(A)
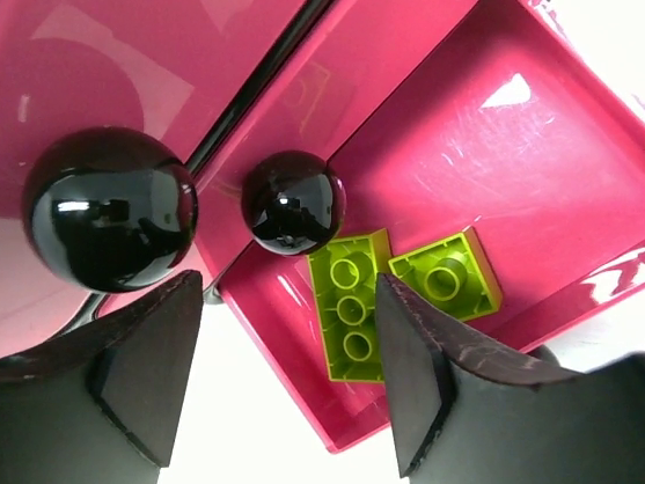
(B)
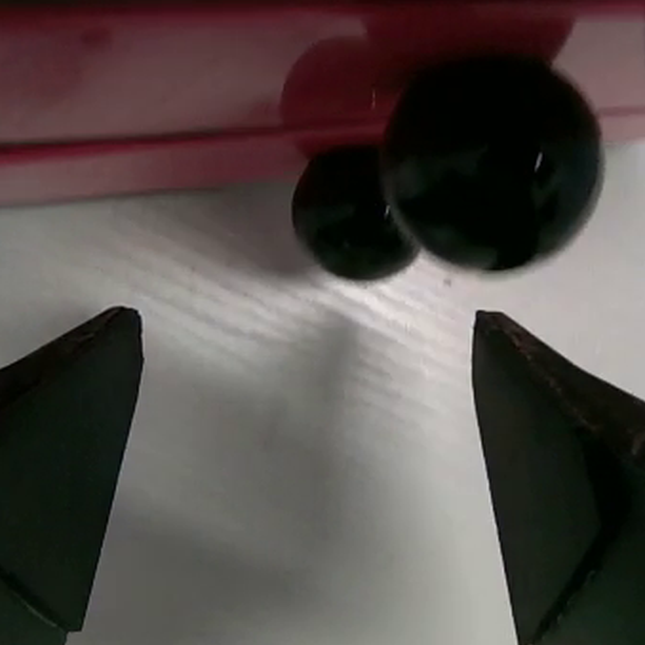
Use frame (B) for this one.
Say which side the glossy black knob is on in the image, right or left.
right
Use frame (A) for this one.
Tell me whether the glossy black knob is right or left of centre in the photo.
left
